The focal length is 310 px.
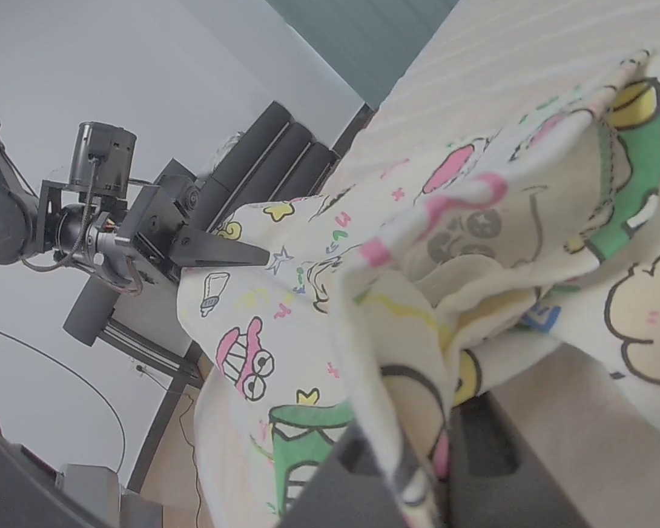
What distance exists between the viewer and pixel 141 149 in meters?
1.65

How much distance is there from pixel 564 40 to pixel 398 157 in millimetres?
222

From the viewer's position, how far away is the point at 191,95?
164.0cm

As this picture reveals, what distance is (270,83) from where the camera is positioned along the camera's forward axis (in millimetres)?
1759

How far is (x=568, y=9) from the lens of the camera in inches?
8.07

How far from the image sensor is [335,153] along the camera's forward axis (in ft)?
6.55

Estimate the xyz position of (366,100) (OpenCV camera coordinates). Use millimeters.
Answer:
(213, -1140, 2012)

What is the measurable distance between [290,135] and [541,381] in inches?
76.83

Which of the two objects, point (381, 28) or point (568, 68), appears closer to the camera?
point (568, 68)

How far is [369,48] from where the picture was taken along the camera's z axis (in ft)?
5.28

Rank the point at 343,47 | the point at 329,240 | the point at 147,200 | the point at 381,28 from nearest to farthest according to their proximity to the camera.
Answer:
the point at 329,240, the point at 147,200, the point at 381,28, the point at 343,47

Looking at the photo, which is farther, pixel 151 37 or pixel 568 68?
pixel 151 37

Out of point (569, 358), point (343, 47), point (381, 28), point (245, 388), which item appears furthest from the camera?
point (343, 47)

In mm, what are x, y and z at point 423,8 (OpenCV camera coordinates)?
(407, -1280, 1197)

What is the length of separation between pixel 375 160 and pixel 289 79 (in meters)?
1.75

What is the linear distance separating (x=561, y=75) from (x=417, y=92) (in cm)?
26.1

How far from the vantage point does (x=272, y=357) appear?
152 mm

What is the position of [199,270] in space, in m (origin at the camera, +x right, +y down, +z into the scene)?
(-0.097, 0.008, 0.239)

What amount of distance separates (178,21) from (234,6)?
344 mm

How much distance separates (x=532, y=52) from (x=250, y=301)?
337 millimetres

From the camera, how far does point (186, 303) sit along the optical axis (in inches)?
8.98

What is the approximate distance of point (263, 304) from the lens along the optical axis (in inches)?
6.76

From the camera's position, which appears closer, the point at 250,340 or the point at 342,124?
the point at 250,340
